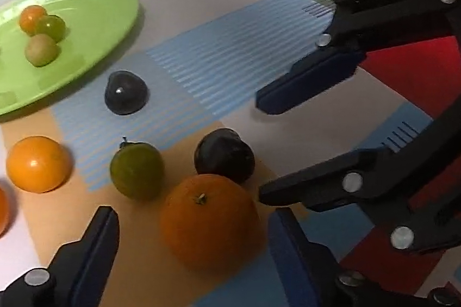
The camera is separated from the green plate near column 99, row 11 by 12 inches.
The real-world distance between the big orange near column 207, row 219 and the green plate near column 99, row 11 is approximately 10 inches.
